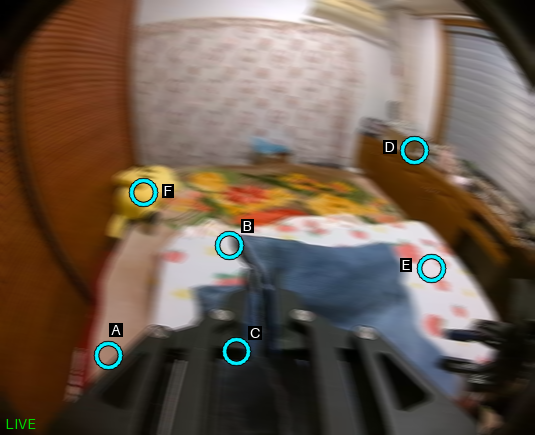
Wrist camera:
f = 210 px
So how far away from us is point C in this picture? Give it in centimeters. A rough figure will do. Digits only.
7
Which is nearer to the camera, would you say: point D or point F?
point F
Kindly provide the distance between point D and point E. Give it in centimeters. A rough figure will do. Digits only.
169
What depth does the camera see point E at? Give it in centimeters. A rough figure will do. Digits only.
33
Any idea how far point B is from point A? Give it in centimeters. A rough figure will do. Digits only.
43
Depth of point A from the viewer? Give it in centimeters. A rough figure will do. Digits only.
33
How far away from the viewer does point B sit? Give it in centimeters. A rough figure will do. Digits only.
36
